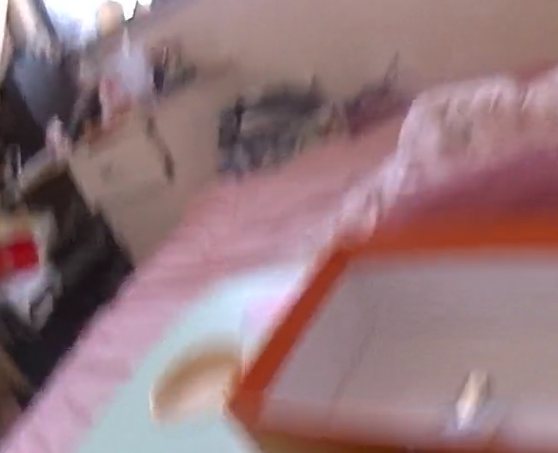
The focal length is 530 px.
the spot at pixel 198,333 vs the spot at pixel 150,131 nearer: the spot at pixel 198,333
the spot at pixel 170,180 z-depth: 1.39 meters
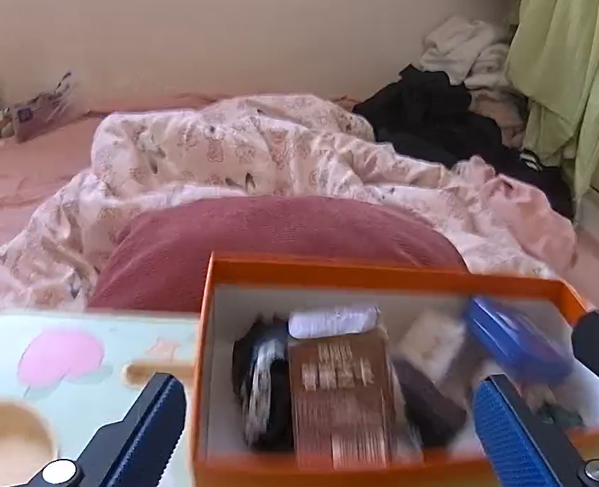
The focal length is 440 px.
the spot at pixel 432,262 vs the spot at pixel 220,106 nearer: the spot at pixel 432,262
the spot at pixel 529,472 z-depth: 0.07 meters
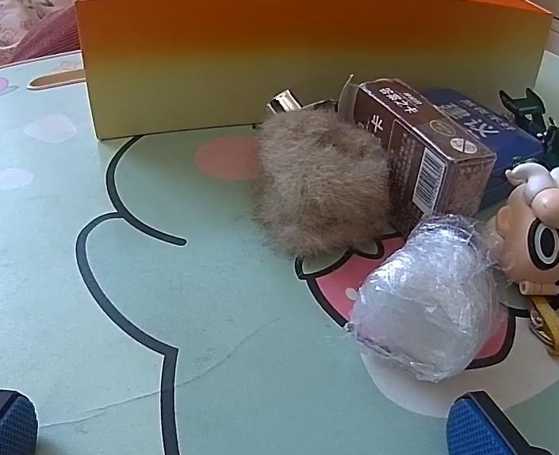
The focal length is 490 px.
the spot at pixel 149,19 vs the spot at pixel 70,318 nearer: the spot at pixel 70,318
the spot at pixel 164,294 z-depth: 0.14 meters
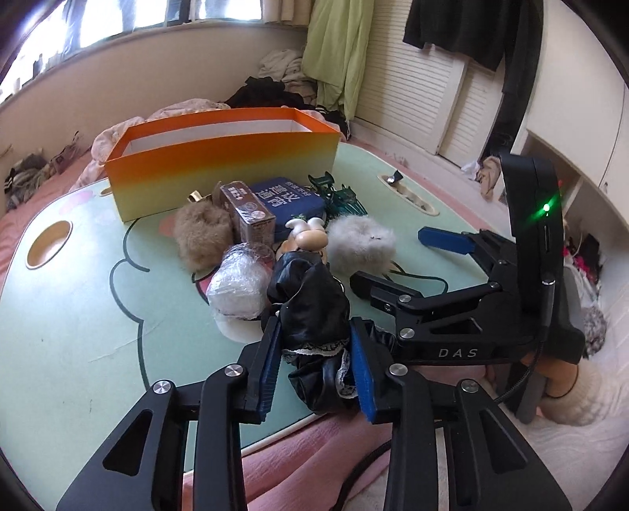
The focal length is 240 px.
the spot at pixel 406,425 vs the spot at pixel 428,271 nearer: the spot at pixel 406,425
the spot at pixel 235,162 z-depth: 0.20 meters
